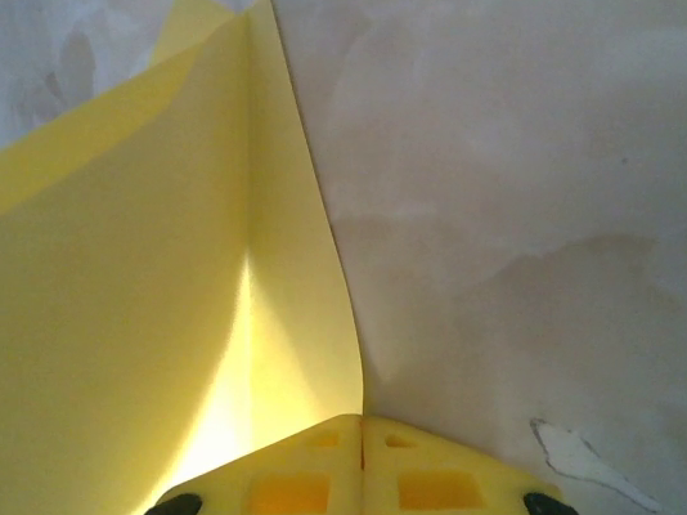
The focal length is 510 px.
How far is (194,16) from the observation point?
103mm

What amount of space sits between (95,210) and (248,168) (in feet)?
0.103

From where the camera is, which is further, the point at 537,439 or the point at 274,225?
the point at 274,225

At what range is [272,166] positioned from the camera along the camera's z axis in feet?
0.308

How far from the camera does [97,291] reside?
7.8 cm

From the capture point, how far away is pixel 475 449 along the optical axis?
3.05 inches

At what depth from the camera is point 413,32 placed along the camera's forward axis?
69 millimetres

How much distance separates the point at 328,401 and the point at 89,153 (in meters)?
0.059

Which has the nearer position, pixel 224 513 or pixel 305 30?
pixel 224 513

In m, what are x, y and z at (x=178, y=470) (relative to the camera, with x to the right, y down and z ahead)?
(-0.034, 0.044, 0.106)

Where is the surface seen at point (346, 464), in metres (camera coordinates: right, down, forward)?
(0.000, 0.029, 0.071)

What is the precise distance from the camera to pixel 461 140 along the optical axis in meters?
0.068

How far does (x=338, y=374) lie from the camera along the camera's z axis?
3.70 inches

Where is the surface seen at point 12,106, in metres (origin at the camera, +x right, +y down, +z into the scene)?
(-0.128, -0.058, 0.196)

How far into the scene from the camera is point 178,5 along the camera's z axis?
10.6 cm

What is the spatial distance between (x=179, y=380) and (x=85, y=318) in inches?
1.09

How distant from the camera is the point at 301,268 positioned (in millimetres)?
95

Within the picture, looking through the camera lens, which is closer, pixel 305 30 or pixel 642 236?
pixel 642 236

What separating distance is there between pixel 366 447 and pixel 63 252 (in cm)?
5.2

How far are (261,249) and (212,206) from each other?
0.013 meters

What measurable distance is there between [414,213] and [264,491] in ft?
0.148
